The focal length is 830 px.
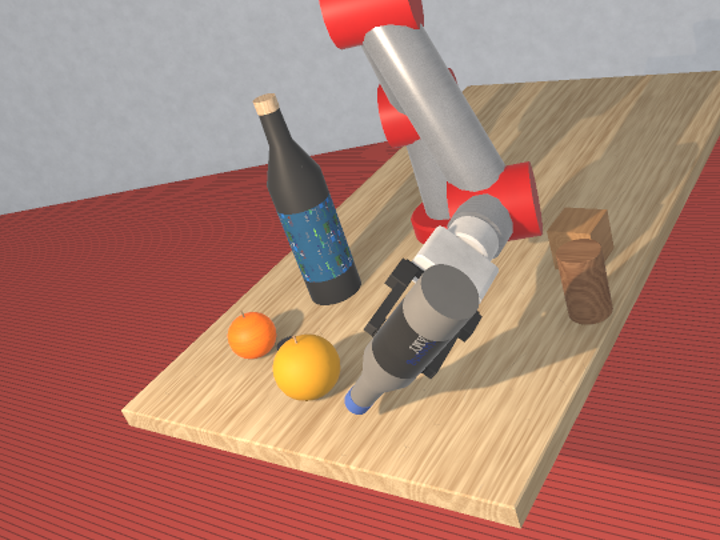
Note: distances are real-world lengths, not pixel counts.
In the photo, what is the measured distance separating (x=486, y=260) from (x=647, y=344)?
135.9cm

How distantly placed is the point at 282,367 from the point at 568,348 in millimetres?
330

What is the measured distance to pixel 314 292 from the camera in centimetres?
117.6

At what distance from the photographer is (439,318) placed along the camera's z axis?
2.429 ft

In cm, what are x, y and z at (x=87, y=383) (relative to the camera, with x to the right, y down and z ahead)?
(-90.0, 37.3, 282.8)

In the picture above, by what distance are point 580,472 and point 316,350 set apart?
109.4cm

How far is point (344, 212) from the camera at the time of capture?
1.416 meters

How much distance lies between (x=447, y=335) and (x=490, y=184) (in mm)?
287

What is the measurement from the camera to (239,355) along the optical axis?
3.612 ft

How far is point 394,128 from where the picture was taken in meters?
1.135

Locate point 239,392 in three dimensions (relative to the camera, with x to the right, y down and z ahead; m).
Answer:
(-0.151, 0.154, 1.064)

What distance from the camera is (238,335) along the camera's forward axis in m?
1.086

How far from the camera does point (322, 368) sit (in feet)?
3.165

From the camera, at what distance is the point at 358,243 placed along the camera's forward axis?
4.288ft

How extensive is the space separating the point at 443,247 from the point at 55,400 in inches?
87.14

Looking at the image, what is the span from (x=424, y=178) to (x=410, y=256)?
4.74 inches

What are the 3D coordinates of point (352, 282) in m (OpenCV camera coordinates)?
(-0.010, 0.017, 1.174)

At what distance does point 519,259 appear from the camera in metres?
1.126
